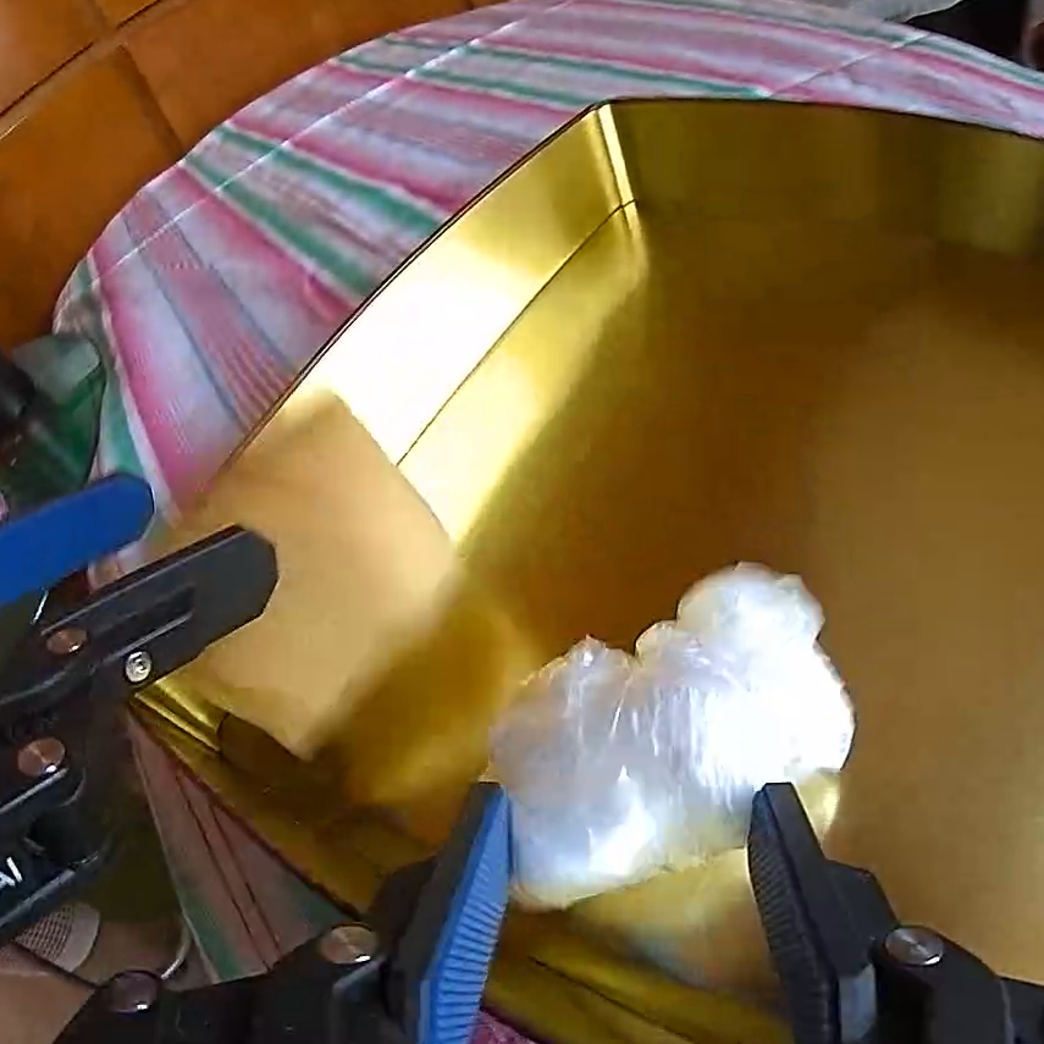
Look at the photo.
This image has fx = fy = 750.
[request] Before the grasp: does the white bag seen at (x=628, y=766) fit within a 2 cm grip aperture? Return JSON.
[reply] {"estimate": false}
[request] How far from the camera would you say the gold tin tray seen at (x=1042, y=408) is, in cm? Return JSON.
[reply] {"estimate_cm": 19.4}
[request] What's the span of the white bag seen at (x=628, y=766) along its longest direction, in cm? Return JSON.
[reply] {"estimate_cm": 5.7}
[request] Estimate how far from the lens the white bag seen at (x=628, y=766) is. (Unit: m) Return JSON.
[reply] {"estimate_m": 0.113}
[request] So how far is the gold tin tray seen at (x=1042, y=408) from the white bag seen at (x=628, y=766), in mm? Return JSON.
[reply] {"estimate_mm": 169}
